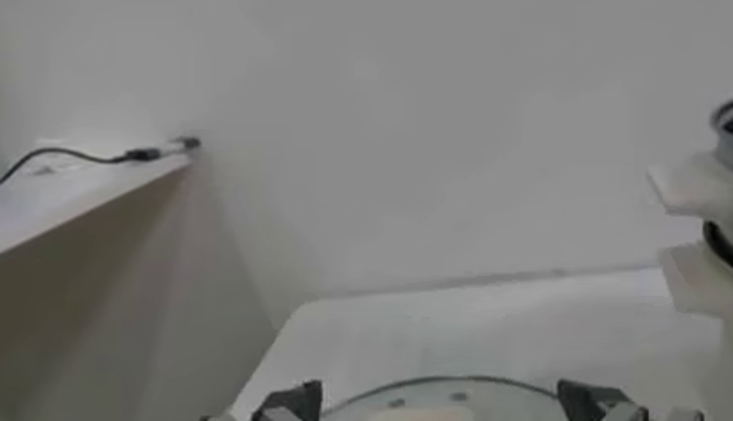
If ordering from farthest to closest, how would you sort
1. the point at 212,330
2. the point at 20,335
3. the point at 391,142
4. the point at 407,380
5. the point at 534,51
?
the point at 20,335
the point at 212,330
the point at 391,142
the point at 534,51
the point at 407,380

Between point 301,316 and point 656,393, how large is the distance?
0.402m

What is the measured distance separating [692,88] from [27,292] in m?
0.866

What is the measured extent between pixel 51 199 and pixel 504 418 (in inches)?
17.14

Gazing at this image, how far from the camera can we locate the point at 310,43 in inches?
26.00

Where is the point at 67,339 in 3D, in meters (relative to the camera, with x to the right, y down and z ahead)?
(-0.415, 0.181, 0.838)

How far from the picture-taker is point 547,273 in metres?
0.678

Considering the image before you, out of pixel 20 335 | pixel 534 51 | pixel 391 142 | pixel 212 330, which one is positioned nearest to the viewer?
pixel 534 51

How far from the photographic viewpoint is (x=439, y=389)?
0.487 metres

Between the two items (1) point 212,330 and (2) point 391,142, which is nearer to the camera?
(2) point 391,142

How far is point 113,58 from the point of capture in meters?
0.709

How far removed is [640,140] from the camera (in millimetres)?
619

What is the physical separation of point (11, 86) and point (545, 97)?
627 mm

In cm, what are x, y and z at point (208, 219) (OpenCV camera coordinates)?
(-19.3, 1.2, 74.4)

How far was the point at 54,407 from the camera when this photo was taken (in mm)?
878

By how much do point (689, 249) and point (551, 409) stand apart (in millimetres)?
162

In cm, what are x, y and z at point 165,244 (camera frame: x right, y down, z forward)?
(-25.3, 4.4, 76.5)

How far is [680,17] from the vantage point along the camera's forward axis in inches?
22.77

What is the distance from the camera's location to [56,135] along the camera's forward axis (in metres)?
0.753

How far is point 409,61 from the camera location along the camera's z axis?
0.645 meters

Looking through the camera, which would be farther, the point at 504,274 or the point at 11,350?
the point at 11,350

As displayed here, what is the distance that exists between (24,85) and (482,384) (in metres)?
0.638

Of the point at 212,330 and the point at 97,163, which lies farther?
the point at 212,330
